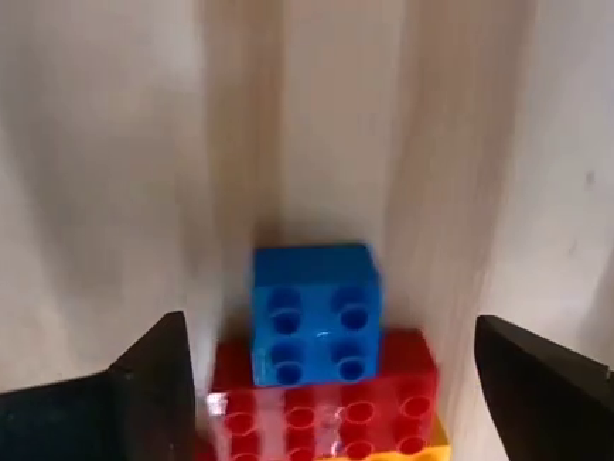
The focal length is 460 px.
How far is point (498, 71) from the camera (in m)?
0.109
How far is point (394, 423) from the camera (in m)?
0.132
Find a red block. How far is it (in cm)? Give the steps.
Position in the image: (297, 424)
Endpoints: (209, 409), (435, 394)
Apparent size = sqrt((435 - 209)^2 + (409 - 394)^2) = 226 px
Actual size: about 6.2 cm
Distance = focal length * actual size / apparent size = 460 * 6.2 / 226 = 12.6 cm
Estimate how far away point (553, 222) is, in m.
0.133
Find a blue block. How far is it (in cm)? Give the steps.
Position in the image: (316, 284)
Endpoints: (316, 246), (316, 382)
Apparent size = 382 - 246 = 136 px
Actual size: about 3.5 cm
Distance = focal length * actual size / apparent size = 460 * 3.5 / 136 = 11.8 cm
